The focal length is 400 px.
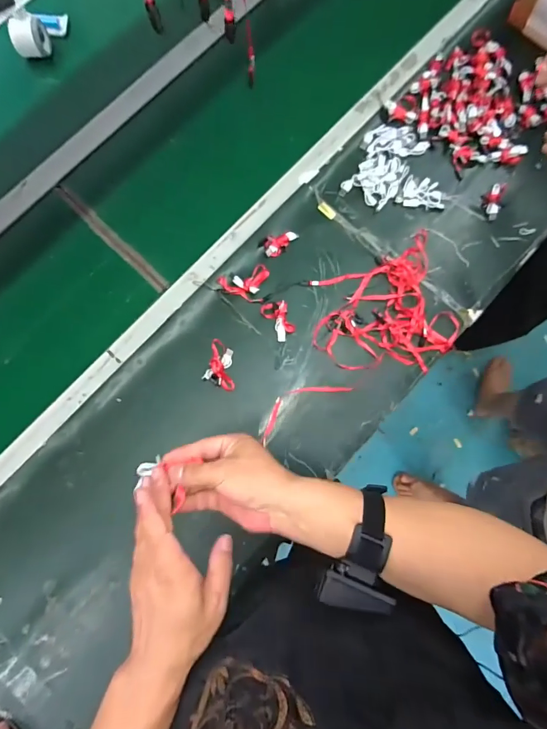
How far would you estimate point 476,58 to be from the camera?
812mm

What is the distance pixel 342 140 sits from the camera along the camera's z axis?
0.783 metres

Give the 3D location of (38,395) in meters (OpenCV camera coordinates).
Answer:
(-0.428, 0.056, 0.734)

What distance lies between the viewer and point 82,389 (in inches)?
27.96

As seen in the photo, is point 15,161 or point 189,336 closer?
point 189,336

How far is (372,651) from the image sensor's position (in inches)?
12.94

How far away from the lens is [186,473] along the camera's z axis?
40.9cm

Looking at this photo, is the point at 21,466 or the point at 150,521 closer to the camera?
the point at 150,521

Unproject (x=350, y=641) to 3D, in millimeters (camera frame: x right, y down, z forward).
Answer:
(65, 235, 342)

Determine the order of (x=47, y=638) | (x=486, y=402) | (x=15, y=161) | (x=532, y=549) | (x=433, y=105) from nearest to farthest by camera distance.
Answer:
(x=532, y=549) → (x=47, y=638) → (x=433, y=105) → (x=15, y=161) → (x=486, y=402)

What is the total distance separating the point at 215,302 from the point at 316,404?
258 mm

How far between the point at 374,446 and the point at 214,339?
35.36 inches

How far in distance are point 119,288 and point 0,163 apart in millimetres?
430

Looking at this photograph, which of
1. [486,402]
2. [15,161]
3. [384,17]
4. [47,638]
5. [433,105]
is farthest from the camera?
[486,402]

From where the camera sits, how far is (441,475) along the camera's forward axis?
1.432m

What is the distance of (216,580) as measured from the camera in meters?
0.376

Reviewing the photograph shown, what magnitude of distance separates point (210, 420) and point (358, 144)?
59.7 centimetres

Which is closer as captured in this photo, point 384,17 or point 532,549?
point 532,549

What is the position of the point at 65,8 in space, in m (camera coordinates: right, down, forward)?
(-0.398, -0.681, 0.770)

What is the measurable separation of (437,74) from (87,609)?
116.9 cm

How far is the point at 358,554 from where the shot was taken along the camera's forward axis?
1.195ft

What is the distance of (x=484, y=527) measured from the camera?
0.361m

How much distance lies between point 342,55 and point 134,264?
841mm
